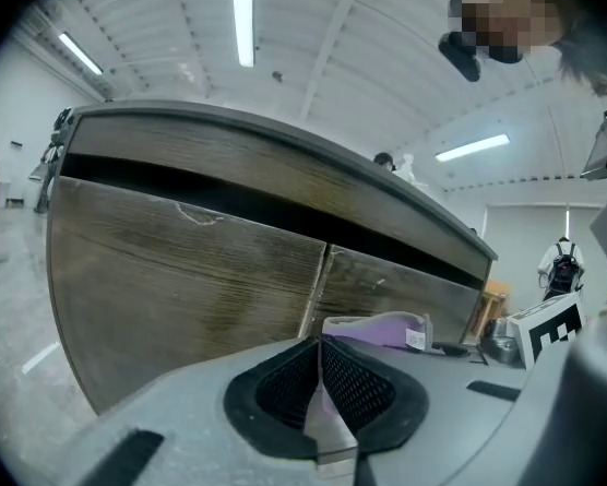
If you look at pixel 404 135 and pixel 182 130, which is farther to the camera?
pixel 404 135

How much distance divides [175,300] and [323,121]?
11.144 feet

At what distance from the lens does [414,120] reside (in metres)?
1.88

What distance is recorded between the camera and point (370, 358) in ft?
0.22

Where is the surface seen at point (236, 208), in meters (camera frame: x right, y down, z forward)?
(-0.062, -0.033, 0.147)

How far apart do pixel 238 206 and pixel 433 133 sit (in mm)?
3138

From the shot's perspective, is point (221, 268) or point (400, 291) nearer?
point (221, 268)

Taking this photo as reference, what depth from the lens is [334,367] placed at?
0.259ft

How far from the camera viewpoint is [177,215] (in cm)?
13.1

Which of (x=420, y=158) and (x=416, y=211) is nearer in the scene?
(x=416, y=211)

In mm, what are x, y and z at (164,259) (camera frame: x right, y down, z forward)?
(-131, 14, 131)

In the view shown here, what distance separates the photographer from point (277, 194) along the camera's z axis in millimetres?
144

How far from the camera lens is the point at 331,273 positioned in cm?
16.6

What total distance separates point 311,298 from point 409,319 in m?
0.10

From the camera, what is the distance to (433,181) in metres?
3.13

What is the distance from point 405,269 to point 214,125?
26.1cm

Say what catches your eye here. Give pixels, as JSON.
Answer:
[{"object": "purple cloth", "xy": [380, 330]}]

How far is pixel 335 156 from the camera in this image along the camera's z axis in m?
0.15
